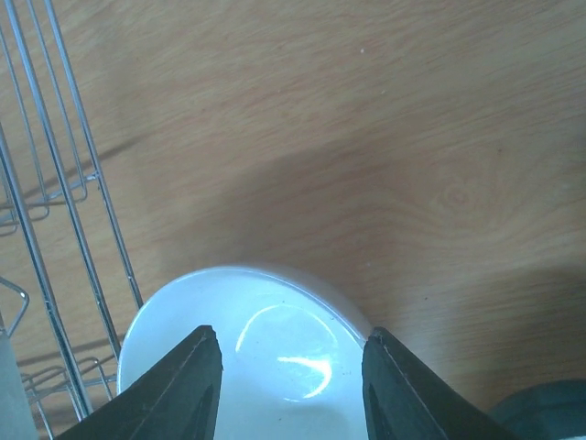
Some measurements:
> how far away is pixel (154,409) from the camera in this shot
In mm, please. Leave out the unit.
54
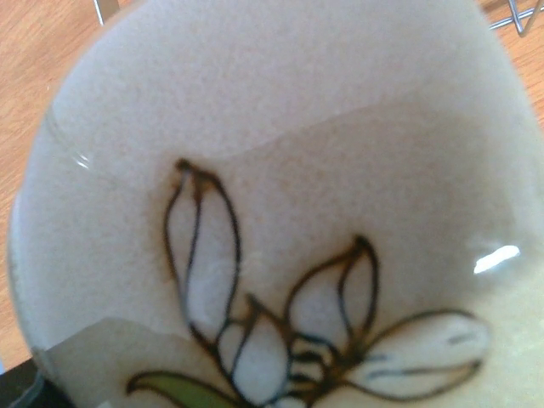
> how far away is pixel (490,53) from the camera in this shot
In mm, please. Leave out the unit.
263
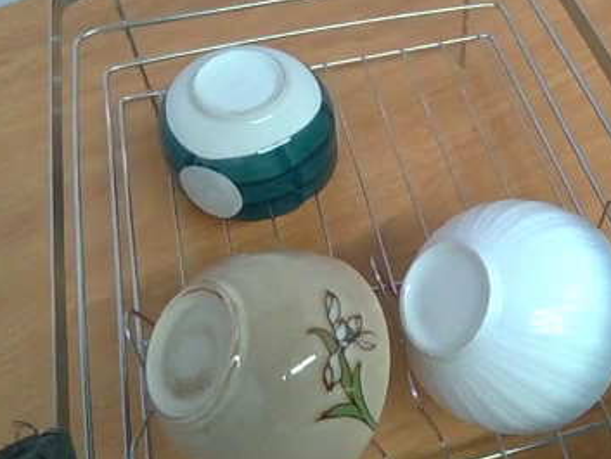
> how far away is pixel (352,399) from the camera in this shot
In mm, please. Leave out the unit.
281
